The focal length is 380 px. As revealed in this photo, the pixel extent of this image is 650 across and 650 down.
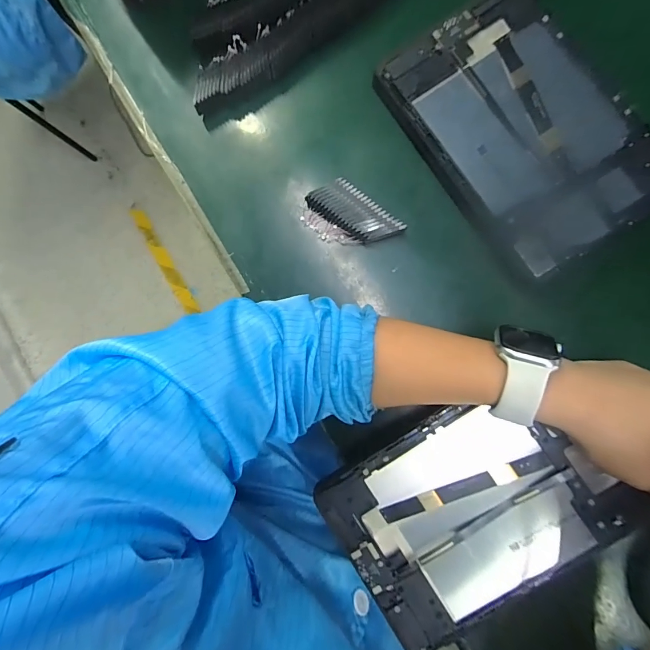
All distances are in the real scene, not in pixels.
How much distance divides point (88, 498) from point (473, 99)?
39.9 centimetres

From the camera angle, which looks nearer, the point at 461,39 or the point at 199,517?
the point at 199,517

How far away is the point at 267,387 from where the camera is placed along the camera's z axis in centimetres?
27.5

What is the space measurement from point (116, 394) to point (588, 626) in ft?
1.436

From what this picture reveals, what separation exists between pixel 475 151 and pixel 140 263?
110.3 cm

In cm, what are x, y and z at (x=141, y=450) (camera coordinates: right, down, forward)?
(-9.5, 6.4, 19.5)

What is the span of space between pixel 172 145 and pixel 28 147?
1227mm

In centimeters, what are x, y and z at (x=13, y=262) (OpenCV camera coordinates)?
(-104.8, -21.2, 119.2)

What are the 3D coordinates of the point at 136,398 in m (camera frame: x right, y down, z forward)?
(-0.105, 0.040, 0.205)

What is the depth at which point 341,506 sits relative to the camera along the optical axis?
1.110 feet

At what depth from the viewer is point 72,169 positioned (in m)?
1.172

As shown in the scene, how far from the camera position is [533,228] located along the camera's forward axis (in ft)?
1.068

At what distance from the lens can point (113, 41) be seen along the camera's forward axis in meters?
0.379

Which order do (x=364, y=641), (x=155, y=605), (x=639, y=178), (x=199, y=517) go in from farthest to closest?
1. (x=364, y=641)
2. (x=639, y=178)
3. (x=199, y=517)
4. (x=155, y=605)

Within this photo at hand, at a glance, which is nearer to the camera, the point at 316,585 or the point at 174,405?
the point at 174,405

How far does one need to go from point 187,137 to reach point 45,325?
113.4 cm

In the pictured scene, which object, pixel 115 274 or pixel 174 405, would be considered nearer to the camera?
pixel 174 405

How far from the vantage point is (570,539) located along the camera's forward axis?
0.329 metres

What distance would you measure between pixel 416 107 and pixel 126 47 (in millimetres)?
319

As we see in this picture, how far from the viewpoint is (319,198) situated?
0.345 metres

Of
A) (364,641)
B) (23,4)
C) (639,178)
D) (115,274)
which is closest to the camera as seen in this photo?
(639,178)

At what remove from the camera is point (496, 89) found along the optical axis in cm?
32.9

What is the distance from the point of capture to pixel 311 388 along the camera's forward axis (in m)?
0.278
